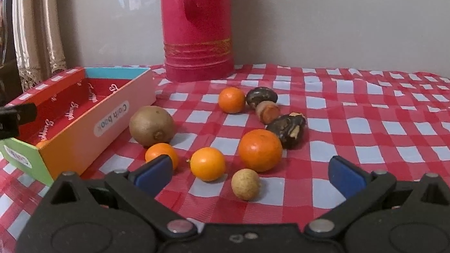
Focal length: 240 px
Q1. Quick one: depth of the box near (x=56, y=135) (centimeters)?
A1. 17.7 centimeters

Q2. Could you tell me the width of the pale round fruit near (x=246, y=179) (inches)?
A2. 1.0 inches

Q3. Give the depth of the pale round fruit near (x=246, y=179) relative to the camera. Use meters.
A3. 0.193 meters

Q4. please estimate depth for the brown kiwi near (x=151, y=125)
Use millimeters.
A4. 255 millimeters

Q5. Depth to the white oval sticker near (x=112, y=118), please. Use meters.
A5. 0.271 meters

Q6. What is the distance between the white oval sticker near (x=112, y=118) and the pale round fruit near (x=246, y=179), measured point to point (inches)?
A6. 7.7 inches

